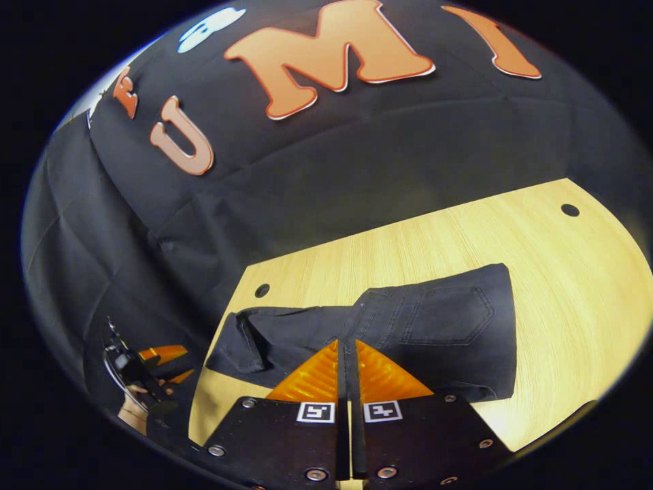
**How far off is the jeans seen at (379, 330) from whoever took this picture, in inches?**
12 in

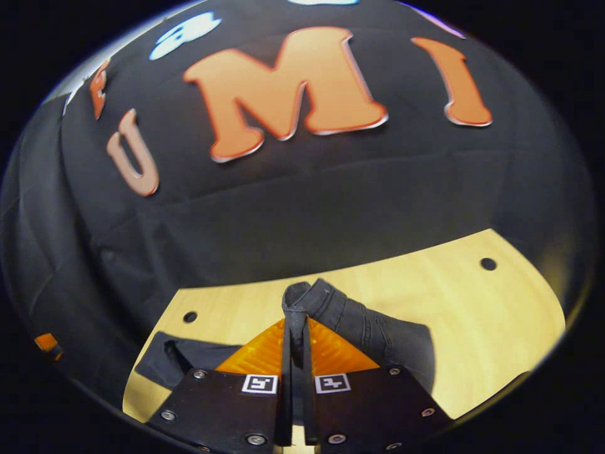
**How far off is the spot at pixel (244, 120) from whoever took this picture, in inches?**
15 in

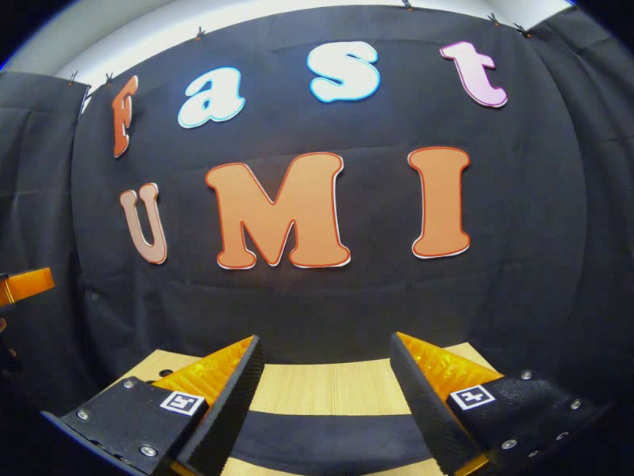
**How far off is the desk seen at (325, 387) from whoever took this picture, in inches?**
23 in

